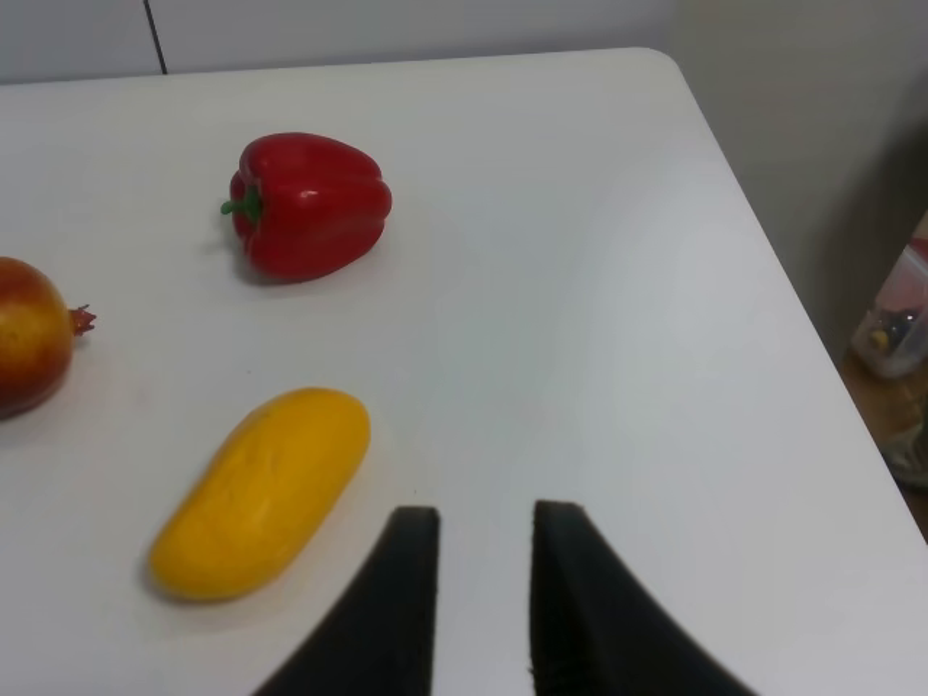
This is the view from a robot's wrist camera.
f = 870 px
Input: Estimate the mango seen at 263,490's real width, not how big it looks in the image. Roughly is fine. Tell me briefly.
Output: For the mango seen at 263,490, the width is 6 cm.
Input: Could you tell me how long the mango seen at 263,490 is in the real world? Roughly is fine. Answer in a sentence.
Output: The overall length of the mango seen at 263,490 works out to 11 cm.
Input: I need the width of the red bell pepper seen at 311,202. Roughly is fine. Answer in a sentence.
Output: The red bell pepper seen at 311,202 has a width of 9 cm.
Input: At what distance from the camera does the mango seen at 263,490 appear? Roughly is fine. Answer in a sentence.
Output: The z-distance from the camera to the mango seen at 263,490 is 38 cm.
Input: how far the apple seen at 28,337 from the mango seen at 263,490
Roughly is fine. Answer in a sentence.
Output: A string stretched from the apple seen at 28,337 to the mango seen at 263,490 would measure 15 cm.
